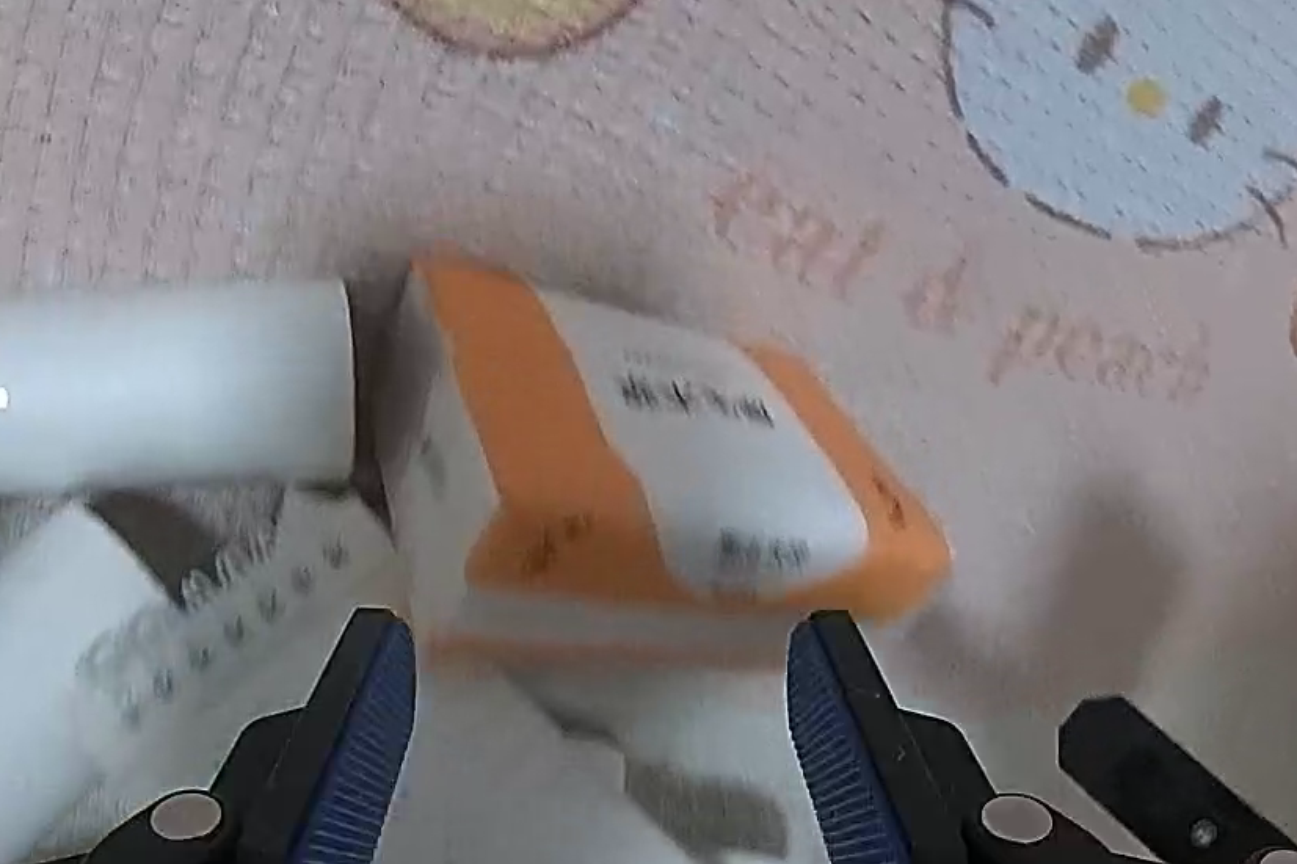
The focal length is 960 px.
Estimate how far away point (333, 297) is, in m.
0.188
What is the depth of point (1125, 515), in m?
0.325
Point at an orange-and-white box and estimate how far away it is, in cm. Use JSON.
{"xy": [604, 479], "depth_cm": 15.8}
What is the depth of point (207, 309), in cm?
17.9
